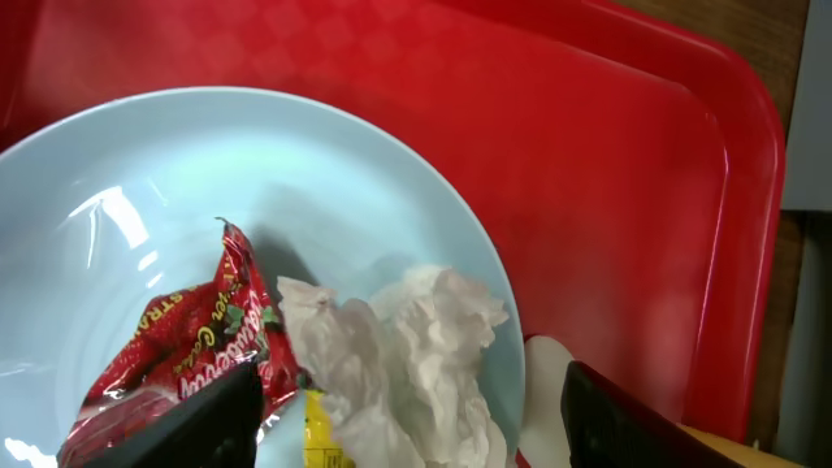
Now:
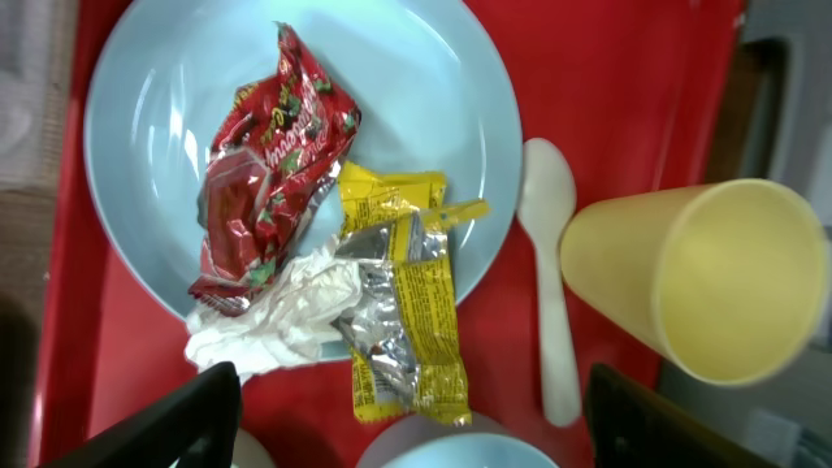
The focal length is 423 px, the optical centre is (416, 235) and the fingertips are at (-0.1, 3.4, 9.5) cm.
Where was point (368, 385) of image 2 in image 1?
out of view
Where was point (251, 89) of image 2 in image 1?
[170, 305]
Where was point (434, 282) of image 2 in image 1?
out of view
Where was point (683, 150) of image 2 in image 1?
[724, 345]
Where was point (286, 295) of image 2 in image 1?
out of view
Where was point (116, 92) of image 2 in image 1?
out of view
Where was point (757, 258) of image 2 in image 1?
out of view
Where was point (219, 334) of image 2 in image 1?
out of view
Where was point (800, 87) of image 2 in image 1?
out of view
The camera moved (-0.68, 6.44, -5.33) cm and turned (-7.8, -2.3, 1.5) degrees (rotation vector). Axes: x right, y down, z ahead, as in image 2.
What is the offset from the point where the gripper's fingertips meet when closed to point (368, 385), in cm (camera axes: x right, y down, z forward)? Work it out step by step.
Same point in image 1: out of view, so can't triangulate
Estimated depth ≈ 18.9 cm
Right of the camera = (x - centre x) * depth / focal length = (368 - 416) * 18.9 / 423 = -2.1 cm
Down from the camera = (y - centre y) * depth / focal length = (385 - 235) * 18.9 / 423 = 6.7 cm
From the fingertips = (right, down, depth) - fingertips = (-2.1, 6.7, 18.9) - (-0.1, 3.4, 9.5) = (-2.0, 3.3, 9.4) cm
Is that point where the fingertips would close? no
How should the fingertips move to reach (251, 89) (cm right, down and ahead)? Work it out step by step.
Same point in image 1: (170, 305)
Lens distortion: small
Without the rotation = (170, 305) rotated by (7.8, 2.3, -1.5) degrees = (197, 252)
Disparity in y = 252 - 89 = 163 px
Pixels from centre = 252 - 235 = 17 px
Depth = (focal length * move down - pixels from centre * move ahead) / disparity = (423 * 6.44 - 17 * (-5.33)) / 163 = (2724.12 - (-90.61)) / 163 = 2814.73 / 163 = 17.3 cm
Right of the camera = (x - centre x) * depth / focal length = (251 - 416) * 17.3 / 423 = -6.7 cm
Down from the camera = (y - centre y) * depth / focal length = (89 - 235) * 17.3 / 423 = -6.0 cm
From the fingertips = (right, down, depth) - fingertips = (-6.7, -6.0, 17.3) - (-0.1, 3.4, 9.5) = (-6.6, -9.4, 7.8) cm
Is that point where the fingertips would close? no
